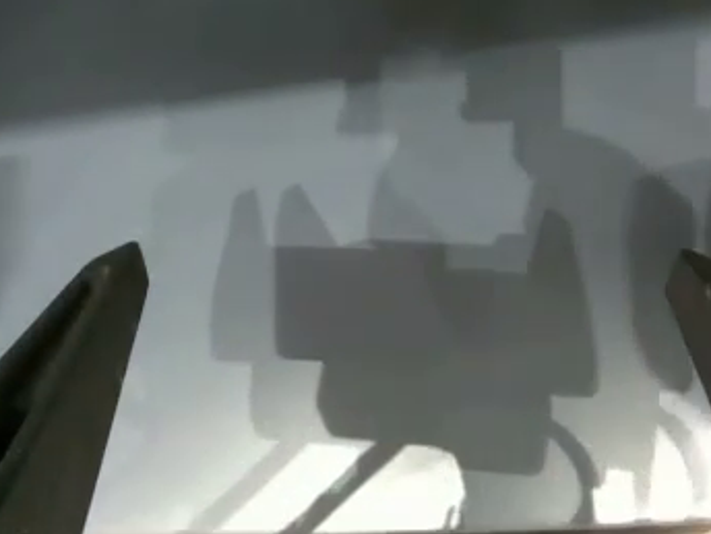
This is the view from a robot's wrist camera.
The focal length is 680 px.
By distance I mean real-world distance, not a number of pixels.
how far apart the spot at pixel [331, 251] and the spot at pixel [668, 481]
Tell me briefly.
Around 110 mm.
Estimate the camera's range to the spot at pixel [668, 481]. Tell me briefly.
It's 173 mm away.
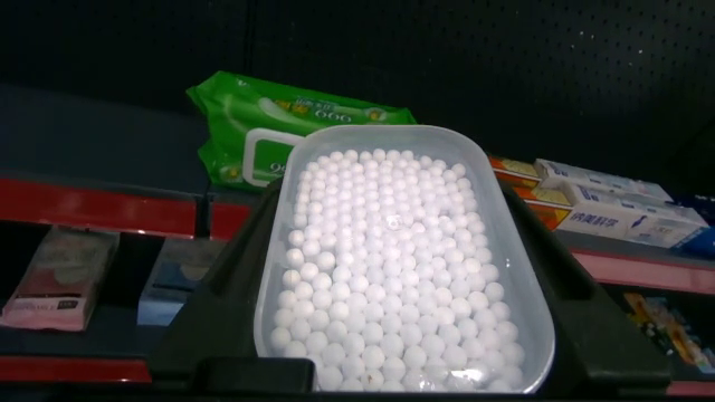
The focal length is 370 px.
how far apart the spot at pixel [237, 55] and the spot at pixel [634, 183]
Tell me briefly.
Around 625 mm.
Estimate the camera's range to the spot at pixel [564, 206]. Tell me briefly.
It's 459 mm away.
